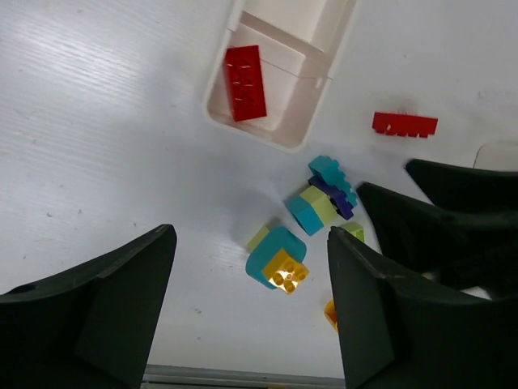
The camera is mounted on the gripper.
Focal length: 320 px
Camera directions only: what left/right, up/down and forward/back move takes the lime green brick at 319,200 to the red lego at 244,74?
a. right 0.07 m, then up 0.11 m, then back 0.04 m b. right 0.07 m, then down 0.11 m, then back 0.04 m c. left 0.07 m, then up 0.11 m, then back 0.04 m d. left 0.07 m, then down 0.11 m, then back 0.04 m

c. left 0.07 m, then up 0.11 m, then back 0.04 m

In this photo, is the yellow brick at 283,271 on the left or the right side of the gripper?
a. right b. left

a. right

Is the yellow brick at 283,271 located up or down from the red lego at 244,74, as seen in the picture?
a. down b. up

a. down

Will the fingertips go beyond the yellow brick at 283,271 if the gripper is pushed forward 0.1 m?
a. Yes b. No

a. Yes

